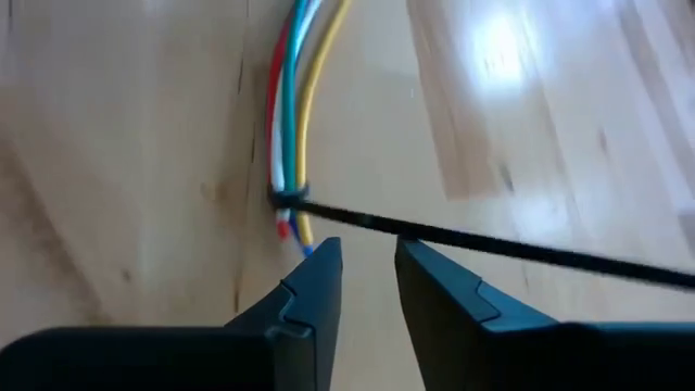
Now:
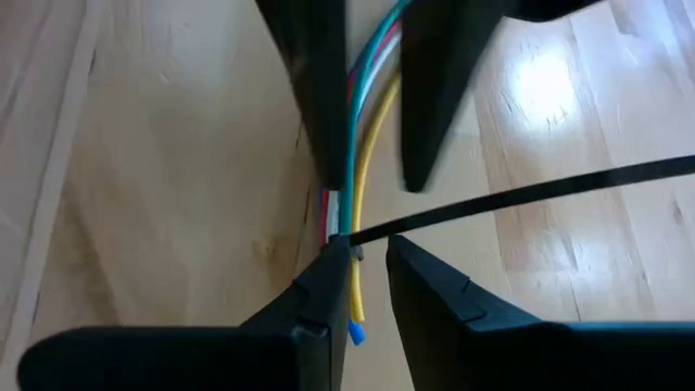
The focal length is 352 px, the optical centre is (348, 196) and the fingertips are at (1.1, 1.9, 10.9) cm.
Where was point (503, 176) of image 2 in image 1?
[445, 117]
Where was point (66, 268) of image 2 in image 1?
[9, 216]
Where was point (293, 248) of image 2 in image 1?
[243, 186]
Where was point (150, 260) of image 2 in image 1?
[97, 205]
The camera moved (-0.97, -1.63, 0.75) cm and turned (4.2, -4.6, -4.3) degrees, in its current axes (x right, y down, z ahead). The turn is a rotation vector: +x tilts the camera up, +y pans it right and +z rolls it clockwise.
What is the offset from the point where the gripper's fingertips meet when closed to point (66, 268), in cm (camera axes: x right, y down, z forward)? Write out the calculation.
Match in image 1: (9, 216)
Lens distortion: small
Corrected for the turn = (9, 216) rotated by (-4.2, 4.6, 4.3) degrees = (57, 217)
Disparity in y = 217 - 268 = -51 px
Pixels from centre = 217 - 196 = 21 px
Depth = (focal length × move down - pixels from centre × move ahead) / disparity = (352 × (-1.63) - 21 × 0.75) / (-51) = (-573.76 - 15.75) / (-51) = -589.51 / (-51) = 11.6 cm
Right of the camera = (x - centre x) × depth / focal length = (66 - 348) × 11.6 / 352 = -9.3 cm
Down from the camera = (y - centre y) × depth / focal length = (268 - 196) × 11.6 / 352 = 2.4 cm
Offset = (right, down, depth) - fingertips = (-9.3, 2.4, 11.6) - (1.1, 1.9, 10.9) = (-10.4, 0.5, 0.7) cm
Between the fingers? no
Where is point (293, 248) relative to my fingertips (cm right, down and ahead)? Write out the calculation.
Match in image 1: (243, 186)
Lens distortion: small
Corrected for the turn = (243, 186) rotated by (-4.2, 4.6, 4.3) degrees = (273, 205)
Disparity in y = 205 - 248 = -43 px
Pixels from centre = 205 - 196 = 9 px
Depth = (focal length × move down - pixels from centre × move ahead) / disparity = (352 × (-1.63) - 9 × 0.75) / (-43) = (-573.76 - 6.75) / (-43) = -580.51 / (-43) = 13.5 cm
Right of the camera = (x - centre x) × depth / focal length = (293 - 348) × 13.5 / 352 = -2.1 cm
Down from the camera = (y - centre y) × depth / focal length = (248 - 196) × 13.5 / 352 = 2.0 cm
Offset = (right, down, depth) - fingertips = (-2.1, 2.0, 13.5) - (1.1, 1.9, 10.9) = (-3.2, 0.1, 2.6) cm
Between the fingers? no
